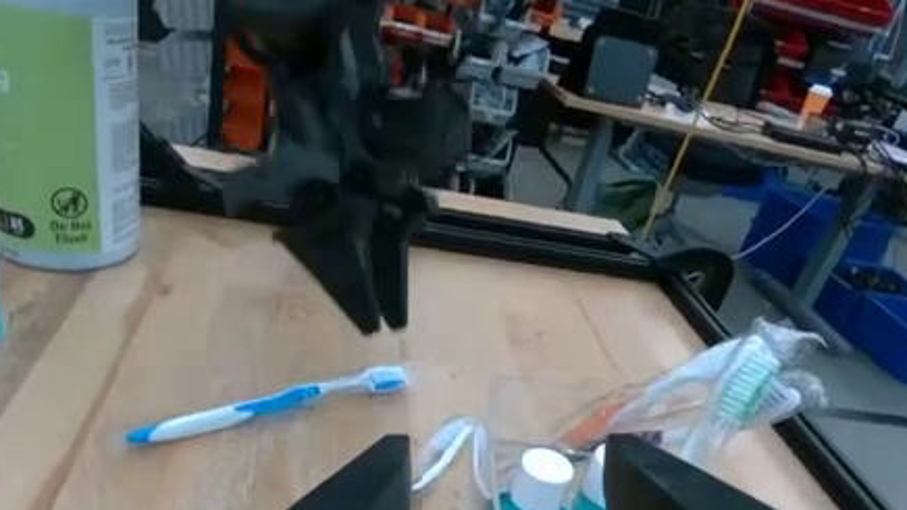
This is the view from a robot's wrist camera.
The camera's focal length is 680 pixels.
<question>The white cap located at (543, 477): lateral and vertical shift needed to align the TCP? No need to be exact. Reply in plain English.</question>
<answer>To center the white cap located at (543, 477) on the tool axis, the gripper moves 3cm to the right and 9cm down.</answer>
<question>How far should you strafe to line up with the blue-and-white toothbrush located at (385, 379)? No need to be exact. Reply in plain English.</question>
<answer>The side offset from the fingertips to the blue-and-white toothbrush located at (385, 379) works out to 5cm to the left.</answer>
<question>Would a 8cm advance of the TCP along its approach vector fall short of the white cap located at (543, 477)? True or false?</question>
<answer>true</answer>
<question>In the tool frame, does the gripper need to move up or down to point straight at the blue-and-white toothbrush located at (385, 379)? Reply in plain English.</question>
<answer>In the tool frame, pointing straight at the blue-and-white toothbrush located at (385, 379) requires the gripper to move down.</answer>
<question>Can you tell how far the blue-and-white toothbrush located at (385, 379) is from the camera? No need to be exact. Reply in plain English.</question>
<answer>The camera is separated from the blue-and-white toothbrush located at (385, 379) by 46cm.</answer>
